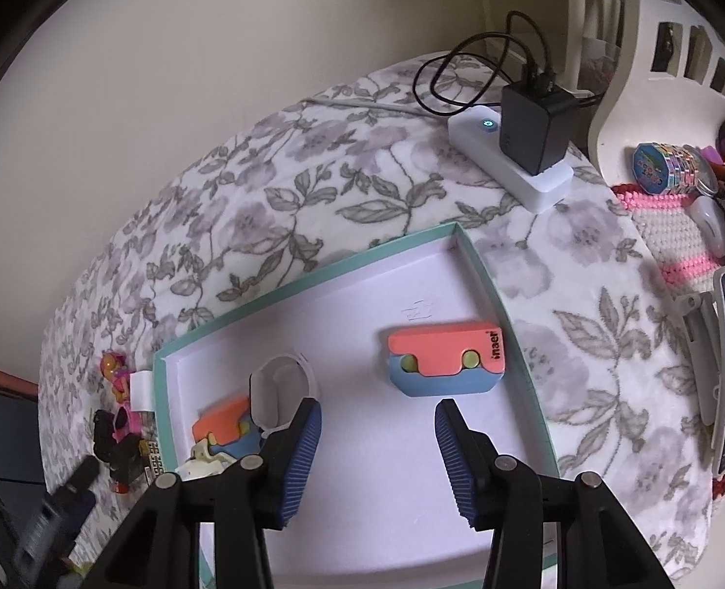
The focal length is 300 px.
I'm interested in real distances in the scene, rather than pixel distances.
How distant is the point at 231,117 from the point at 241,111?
0.02m

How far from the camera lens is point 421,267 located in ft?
0.72

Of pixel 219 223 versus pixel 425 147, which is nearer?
pixel 425 147

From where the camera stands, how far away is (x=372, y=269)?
22.0 cm

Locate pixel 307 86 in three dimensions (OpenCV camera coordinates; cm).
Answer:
(-8.3, -31.0, 36.2)

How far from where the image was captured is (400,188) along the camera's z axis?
255 millimetres

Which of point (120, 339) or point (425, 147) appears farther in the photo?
point (120, 339)

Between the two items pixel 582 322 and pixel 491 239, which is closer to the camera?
pixel 582 322

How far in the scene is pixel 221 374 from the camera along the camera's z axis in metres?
0.24

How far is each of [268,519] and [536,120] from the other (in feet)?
0.77

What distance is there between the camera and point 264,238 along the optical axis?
279mm

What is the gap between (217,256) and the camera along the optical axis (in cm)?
29.4

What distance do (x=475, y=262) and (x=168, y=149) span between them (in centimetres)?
48.9

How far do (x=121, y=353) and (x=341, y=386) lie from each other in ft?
1.09

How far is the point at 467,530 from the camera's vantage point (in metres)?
0.14

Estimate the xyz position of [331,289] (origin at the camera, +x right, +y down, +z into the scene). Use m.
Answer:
(-0.024, -0.004, 0.229)

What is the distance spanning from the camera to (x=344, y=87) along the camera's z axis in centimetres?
35.3
